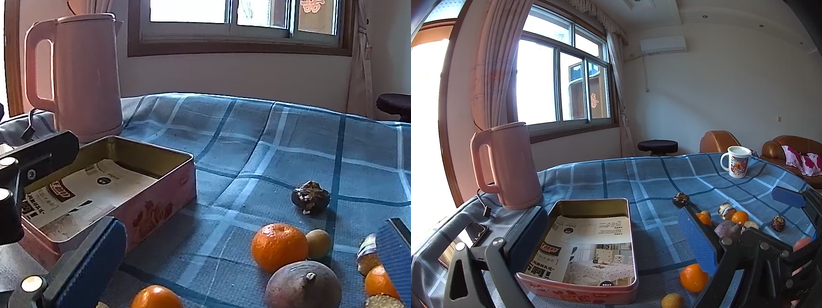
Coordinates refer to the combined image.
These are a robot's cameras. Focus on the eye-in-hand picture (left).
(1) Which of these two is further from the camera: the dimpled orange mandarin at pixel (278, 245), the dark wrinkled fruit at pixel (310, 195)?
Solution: The dark wrinkled fruit
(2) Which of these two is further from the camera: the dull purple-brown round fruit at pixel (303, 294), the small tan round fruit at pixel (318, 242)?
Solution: The small tan round fruit
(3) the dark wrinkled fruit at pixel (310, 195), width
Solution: 3.9 centimeters
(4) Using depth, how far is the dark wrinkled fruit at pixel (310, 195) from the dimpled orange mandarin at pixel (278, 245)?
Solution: 10.5 centimeters
